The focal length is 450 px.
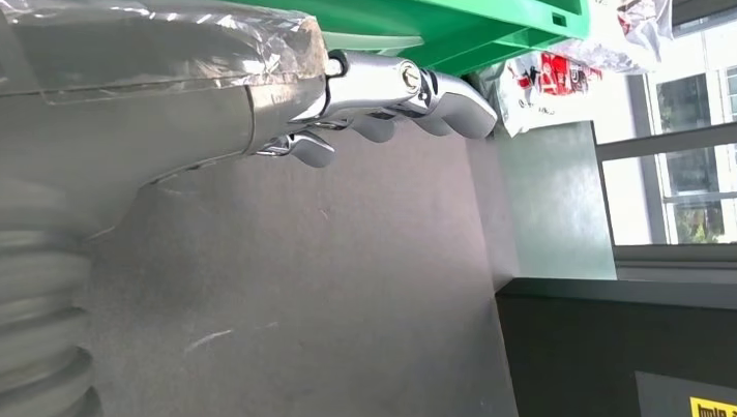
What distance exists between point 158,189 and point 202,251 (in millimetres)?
31

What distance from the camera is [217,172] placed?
0.20 meters

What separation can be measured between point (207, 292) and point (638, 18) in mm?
452

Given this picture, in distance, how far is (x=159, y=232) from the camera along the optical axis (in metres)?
0.18

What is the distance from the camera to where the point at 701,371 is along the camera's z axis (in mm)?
258

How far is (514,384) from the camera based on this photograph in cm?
35.7

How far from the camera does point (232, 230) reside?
0.670 ft

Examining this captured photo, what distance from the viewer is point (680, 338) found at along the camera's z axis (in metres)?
0.26

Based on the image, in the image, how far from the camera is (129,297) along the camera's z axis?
17.2cm

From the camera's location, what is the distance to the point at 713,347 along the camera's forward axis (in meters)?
0.25

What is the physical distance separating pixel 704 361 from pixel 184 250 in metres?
0.29

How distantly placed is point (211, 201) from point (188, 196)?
0.40 inches

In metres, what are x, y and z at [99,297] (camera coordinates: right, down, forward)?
(-0.099, 0.033, 0.165)

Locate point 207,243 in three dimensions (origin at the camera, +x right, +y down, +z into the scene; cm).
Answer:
(-7.0, 1.5, 19.6)
